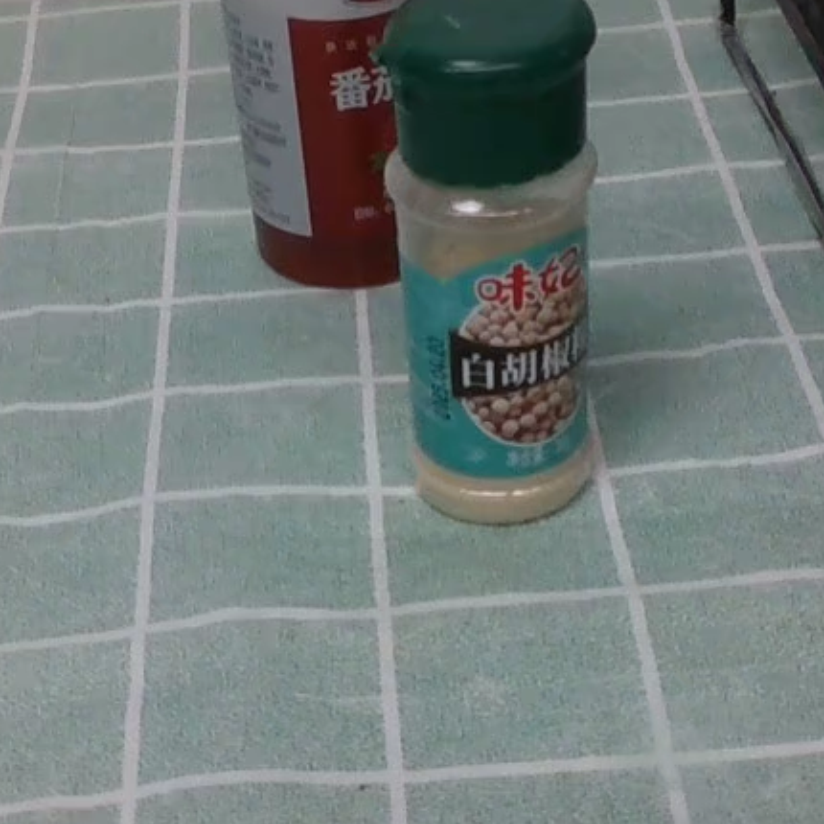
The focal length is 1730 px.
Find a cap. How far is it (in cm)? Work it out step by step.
Position in the image: (485, 48)
Opposite edges: (391, 81), (583, 81)
Size in the image = 583 - 391 = 192 px
Real size ≈ 3.3 cm
Distance = focal length · real size / size in the image = 1730 · 3.3 / 192 = 29.7 cm
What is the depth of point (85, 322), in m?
0.419
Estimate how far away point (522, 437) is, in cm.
34.3
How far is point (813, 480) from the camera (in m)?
0.360
